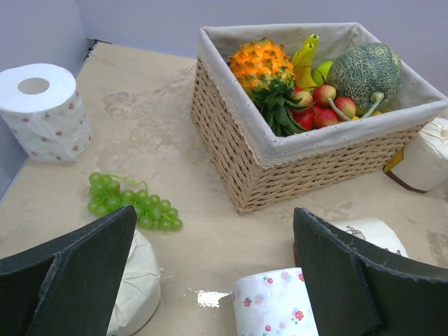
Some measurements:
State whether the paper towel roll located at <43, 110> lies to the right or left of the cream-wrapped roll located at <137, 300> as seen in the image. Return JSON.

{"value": "left"}

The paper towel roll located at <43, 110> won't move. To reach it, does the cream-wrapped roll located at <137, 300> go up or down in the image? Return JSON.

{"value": "up"}

